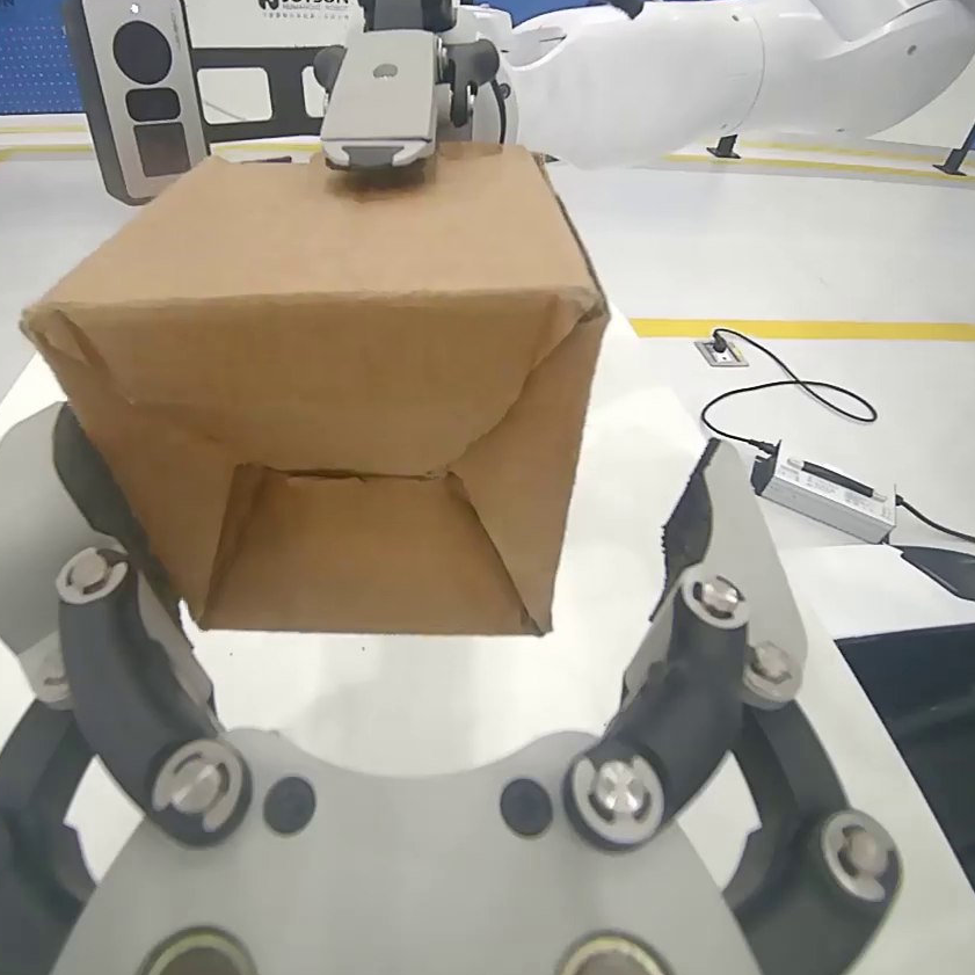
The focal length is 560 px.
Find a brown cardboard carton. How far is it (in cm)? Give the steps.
Pixel: (332, 386)
Endpoints: (60, 382), (588, 390)
Span in pixels = √((588 − 60)² + (390 − 382)²) = 528 px
True span ≈ 7.7 cm
Distance from the camera = focal length × true span ÷ span in pixels = 560 × 7.7 ÷ 528 = 8.2 cm
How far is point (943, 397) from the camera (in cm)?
147.7
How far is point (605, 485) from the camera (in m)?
0.430
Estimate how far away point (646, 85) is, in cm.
28.9
